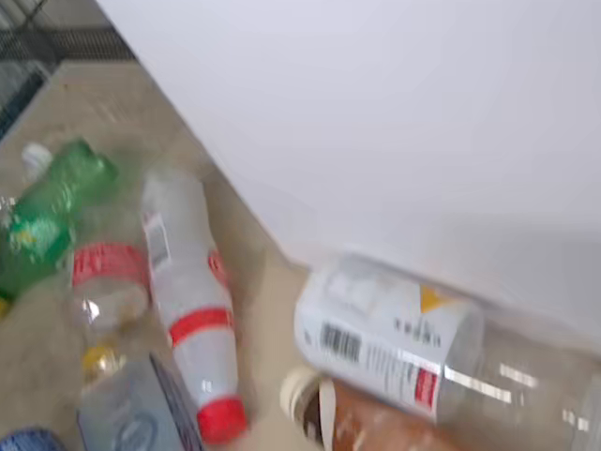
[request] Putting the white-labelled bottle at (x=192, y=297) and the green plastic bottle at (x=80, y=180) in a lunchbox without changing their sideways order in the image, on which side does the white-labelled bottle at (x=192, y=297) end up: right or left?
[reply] Right
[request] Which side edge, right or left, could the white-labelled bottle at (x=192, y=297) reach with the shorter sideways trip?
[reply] Left
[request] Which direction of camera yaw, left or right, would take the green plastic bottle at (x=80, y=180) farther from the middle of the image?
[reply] Right
